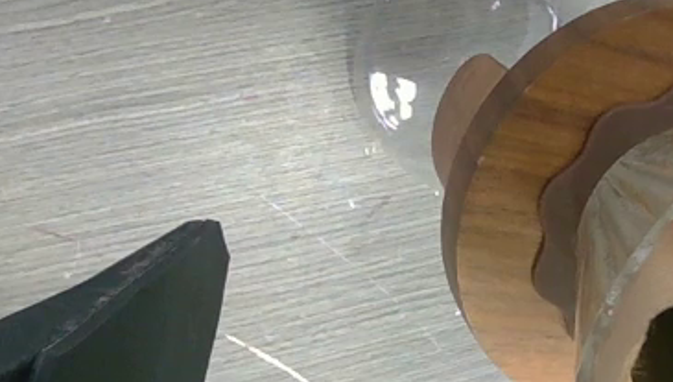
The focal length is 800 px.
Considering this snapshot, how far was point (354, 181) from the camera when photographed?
0.312 meters

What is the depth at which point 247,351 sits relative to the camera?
33.4 centimetres

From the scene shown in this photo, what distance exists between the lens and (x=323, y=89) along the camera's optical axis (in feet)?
0.968

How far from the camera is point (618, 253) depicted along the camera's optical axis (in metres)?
0.112

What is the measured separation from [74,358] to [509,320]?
104mm

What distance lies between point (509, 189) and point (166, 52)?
0.524 feet

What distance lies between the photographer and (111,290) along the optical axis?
0.112 m

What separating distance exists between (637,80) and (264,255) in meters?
0.192

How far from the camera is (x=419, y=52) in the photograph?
11.63 inches

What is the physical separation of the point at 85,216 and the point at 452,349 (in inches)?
6.41

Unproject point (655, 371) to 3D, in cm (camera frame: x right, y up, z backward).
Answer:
(5.0, -2.8, -12.0)

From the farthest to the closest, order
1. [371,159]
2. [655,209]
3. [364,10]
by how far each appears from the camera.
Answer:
[371,159]
[364,10]
[655,209]

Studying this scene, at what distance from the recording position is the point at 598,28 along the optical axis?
0.492ft

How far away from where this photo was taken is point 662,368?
11.6cm

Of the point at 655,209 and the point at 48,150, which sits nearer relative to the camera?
the point at 655,209

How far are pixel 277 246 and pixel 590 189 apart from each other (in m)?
0.175

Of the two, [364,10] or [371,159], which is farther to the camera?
[371,159]

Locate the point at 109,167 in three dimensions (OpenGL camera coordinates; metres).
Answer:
(-0.079, 0.009, -0.294)

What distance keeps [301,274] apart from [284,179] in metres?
0.042

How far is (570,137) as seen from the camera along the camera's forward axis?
0.157m

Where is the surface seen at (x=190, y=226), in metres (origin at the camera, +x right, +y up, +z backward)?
(-0.026, -0.006, -0.149)

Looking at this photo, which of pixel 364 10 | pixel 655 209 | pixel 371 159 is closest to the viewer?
pixel 655 209
